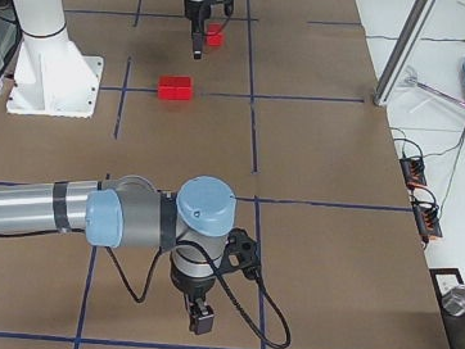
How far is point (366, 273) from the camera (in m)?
1.118
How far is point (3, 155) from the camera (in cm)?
132.6
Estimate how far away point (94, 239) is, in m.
0.615
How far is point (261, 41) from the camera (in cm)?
162.7
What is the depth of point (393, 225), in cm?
119.5
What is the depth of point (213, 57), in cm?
157.5
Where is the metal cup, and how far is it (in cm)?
(459, 299), 109.3 cm
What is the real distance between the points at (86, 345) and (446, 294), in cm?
83.0
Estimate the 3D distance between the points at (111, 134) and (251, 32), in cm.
66.6
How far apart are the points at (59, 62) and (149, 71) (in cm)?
31.2
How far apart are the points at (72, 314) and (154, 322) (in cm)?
18.4
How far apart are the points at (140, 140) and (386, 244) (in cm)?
70.3
